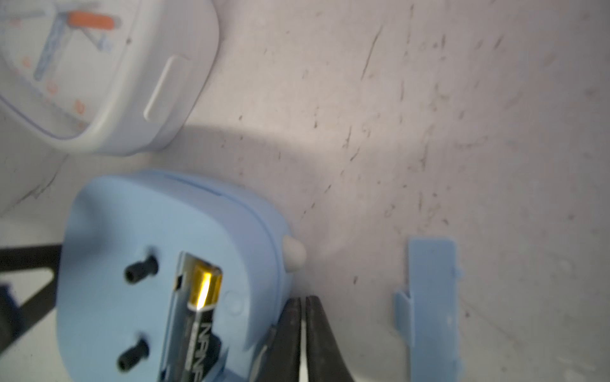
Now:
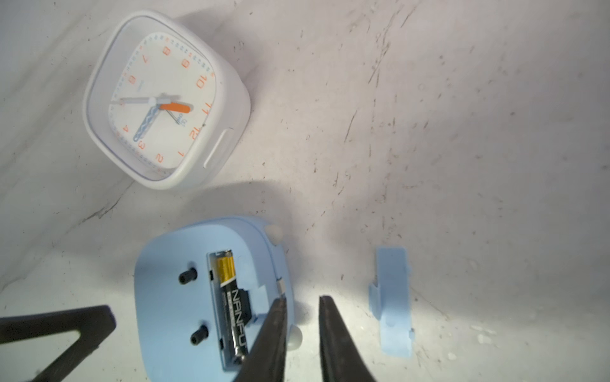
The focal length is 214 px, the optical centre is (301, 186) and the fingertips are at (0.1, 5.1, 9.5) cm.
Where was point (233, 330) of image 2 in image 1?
[184, 374]
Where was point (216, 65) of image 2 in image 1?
out of view
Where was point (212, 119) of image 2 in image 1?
[143, 32]
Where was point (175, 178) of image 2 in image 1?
[95, 133]
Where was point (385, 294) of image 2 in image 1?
[421, 307]
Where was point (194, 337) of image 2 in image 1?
[122, 361]
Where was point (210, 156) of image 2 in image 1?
[152, 101]
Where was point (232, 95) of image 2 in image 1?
[181, 2]
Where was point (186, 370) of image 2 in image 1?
out of view
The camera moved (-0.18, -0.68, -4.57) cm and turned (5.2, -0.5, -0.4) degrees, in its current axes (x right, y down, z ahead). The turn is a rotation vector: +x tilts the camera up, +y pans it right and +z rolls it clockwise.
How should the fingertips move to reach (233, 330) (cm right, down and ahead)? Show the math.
In image 1: (184, 374)
Lens distortion: small
Without the rotation = (184, 374) rotated by (-5.2, 0.5, 0.4) degrees = (174, 409)
Parallax in y = 409 - 330 = 79 px
Pixels from centre = 409 - 186 = 223 px
Depth = (focal length * move down - pixels from centre * move ahead) / parallax = (214 * (-0.68) - 223 * (-4.57)) / 79 = (-145.52 - (-1019.11)) / 79 = 873.59 / 79 = 11.1 cm
Right of the camera ~ -3.5 cm
Down from the camera ~ 7.0 cm
Offset = (right, down, depth) - fingertips = (-3.5, 7.0, 11.1) - (0.1, 5.1, 9.5) = (-3.6, 1.9, 1.6) cm
Between the fingers? no
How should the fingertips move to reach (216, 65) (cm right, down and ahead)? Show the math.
In image 1: out of view, so can't triangulate
Estimated depth ~ 12.0 cm
Right of the camera ~ -4.7 cm
Down from the camera ~ -6.3 cm
Offset = (right, down, depth) - fingertips = (-4.7, -6.3, 12.0) - (0.1, 5.1, 9.5) = (-4.8, -11.4, 2.5) cm
Between the fingers? no
